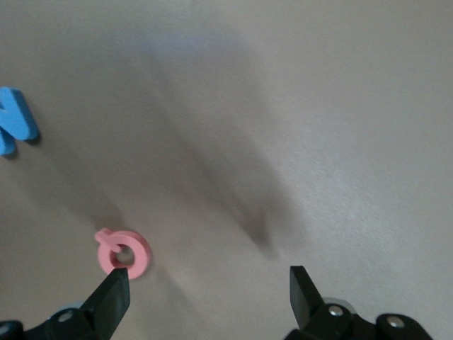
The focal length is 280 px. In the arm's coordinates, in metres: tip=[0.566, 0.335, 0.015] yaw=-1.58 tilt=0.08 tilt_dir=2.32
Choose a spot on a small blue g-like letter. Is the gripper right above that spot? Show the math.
Small blue g-like letter: pixel (18, 124)
Where the gripper would land: (213, 255)
Error right in the image ≈ -0.117 m
Error up in the image ≈ 0.088 m
Image right, in the arm's axes = (cos(yaw), sin(yaw)) = (cos(-1.58), sin(-1.58)) = (-0.009, -1.000)
Image up, in the arm's axes = (-sin(yaw), cos(yaw)) = (1.000, -0.009)
Move = error right × image right + error up × image up = -0.117 × (-0.009, -1.000) + 0.088 × (1.000, -0.009) = (0.089, 0.116) m
New position = tip + move = (0.566, 0.335) + (0.089, 0.116) = (0.655, 0.451) m
Length of the move = √(0.089² + 0.116²) = 0.146 m
Lined up (within 0.02 m)? 0.146 ≥ 0.02, so no
